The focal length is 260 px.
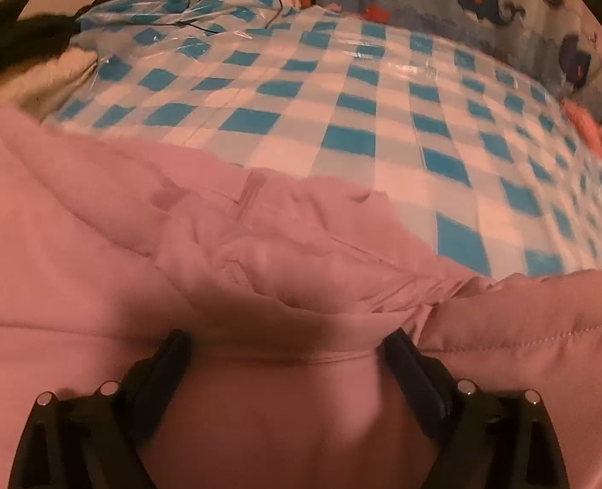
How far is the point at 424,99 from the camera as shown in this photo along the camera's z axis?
324 millimetres

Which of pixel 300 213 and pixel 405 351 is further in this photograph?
pixel 300 213

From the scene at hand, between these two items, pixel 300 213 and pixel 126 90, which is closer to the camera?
pixel 300 213

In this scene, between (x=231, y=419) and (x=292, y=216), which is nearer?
(x=231, y=419)

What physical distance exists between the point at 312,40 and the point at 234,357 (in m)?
0.532

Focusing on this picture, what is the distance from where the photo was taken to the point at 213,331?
112 mm

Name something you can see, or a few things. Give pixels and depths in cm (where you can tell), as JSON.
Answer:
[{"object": "pink garment", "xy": [72, 255]}, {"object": "blue-and-white checked cover", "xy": [372, 118], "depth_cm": 27.1}]

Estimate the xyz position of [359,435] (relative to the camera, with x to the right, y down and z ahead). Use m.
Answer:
(0.026, 0.081, 0.089)

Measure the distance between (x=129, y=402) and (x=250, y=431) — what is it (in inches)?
2.18

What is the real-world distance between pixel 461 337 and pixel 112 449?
0.139 meters

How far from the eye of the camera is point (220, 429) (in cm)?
8.7

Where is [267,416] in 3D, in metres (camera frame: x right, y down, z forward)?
(-0.014, 0.073, 0.094)

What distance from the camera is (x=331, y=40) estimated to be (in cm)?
39.7

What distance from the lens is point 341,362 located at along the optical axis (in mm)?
111

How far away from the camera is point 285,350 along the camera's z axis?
112mm

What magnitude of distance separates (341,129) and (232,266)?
0.189 meters

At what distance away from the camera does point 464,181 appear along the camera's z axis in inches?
8.84

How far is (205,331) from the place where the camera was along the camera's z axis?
4.42 inches
